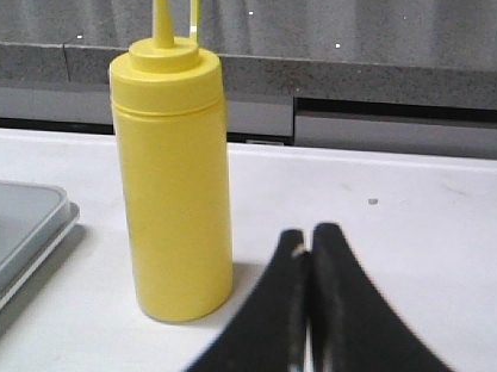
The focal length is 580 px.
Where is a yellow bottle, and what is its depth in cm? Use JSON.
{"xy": [166, 85], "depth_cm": 29.5}
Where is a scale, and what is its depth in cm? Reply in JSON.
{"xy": [10, 225], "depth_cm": 38.8}
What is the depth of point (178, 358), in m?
0.333
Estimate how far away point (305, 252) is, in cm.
10.1
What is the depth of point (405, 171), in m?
0.532
